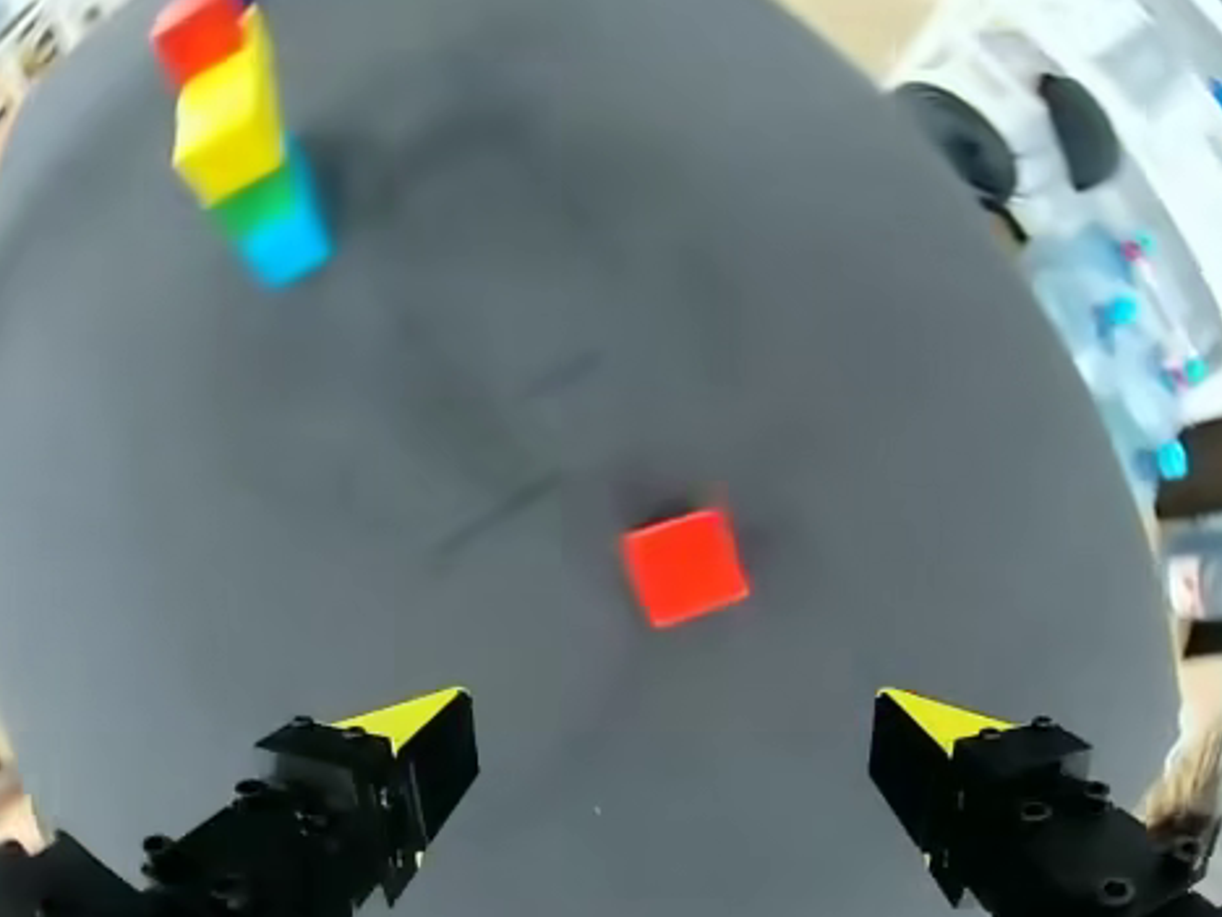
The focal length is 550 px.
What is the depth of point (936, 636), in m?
0.213
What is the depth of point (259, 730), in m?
0.152
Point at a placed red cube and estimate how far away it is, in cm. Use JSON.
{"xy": [680, 560], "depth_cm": 16.3}
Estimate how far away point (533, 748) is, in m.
0.176
